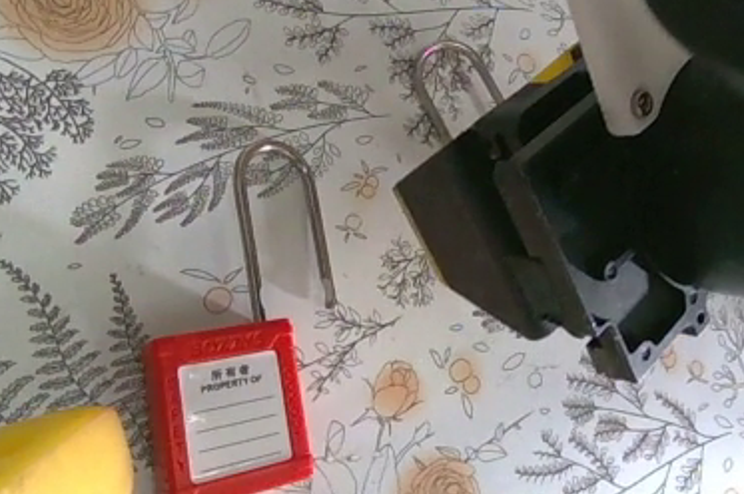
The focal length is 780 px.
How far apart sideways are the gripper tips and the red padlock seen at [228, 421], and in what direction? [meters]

Left 0.069m.

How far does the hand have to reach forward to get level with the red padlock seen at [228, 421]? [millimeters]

86mm.

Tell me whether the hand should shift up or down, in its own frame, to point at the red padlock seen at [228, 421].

Down.

